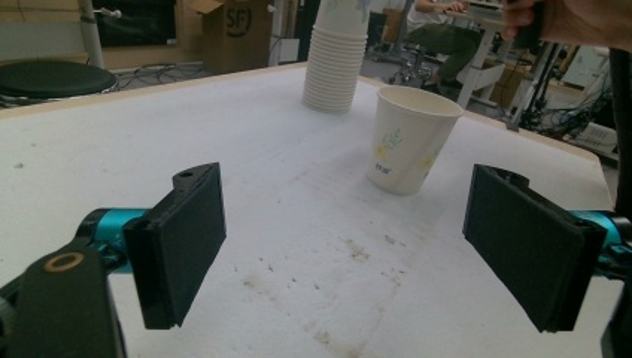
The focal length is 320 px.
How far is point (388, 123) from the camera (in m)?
0.263
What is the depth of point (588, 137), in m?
2.181
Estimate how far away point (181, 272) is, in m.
0.074
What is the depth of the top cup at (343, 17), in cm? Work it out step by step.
Real span ≈ 6.2 cm
Edge pixels: (316, 17), (367, 17)
Apparent span = 367 - 316 = 51 px
Depth = focal length × real span / apparent span = 320 × 6.2 / 51 = 38.9 cm
